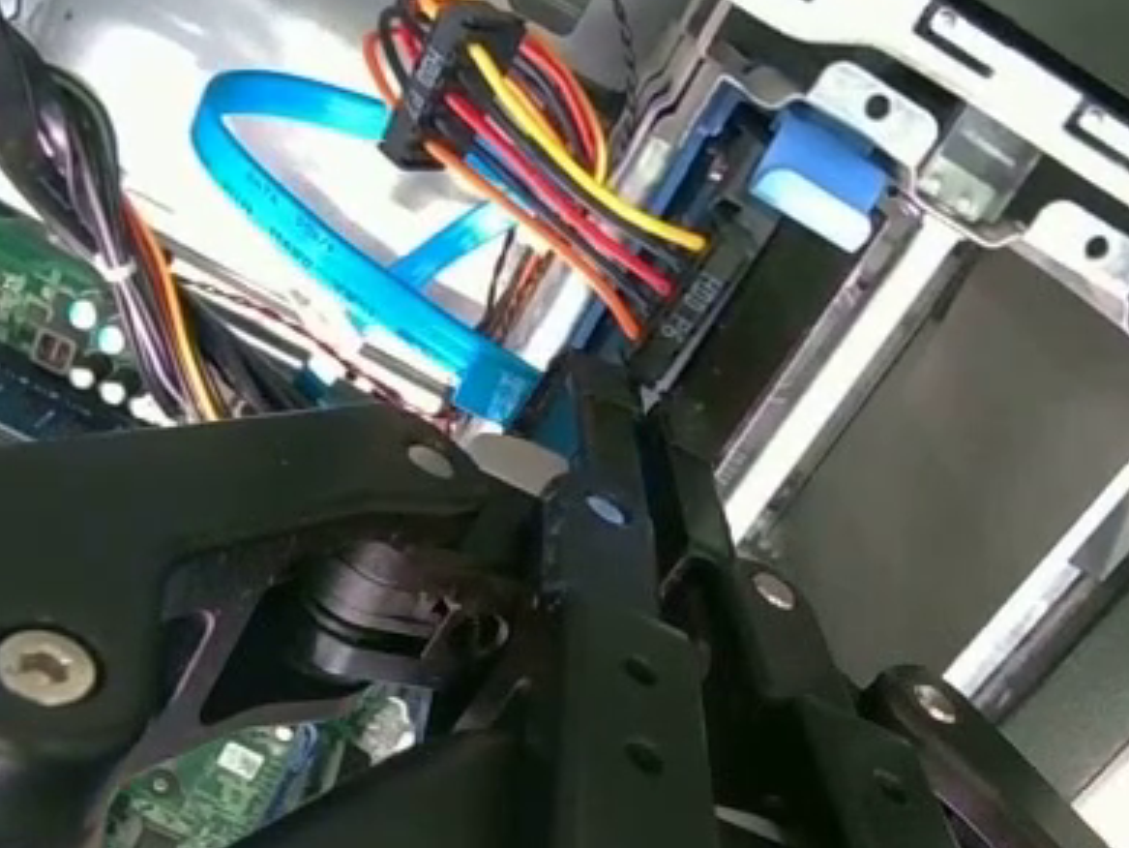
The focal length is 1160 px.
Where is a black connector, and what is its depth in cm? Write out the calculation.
Position in the image: (468, 24)
Edges: (410, 169), (490, 8)
Size in the image = √((490 − 410)² + (169 − 8)²) = 180 px
Real size ≈ 2.5 cm
Depth = focal length × real size ÷ size in the image = 1160 × 2.5 ÷ 180 = 16.1 cm
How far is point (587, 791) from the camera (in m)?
0.08
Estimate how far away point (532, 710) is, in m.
0.09
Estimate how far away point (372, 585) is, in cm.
10.8
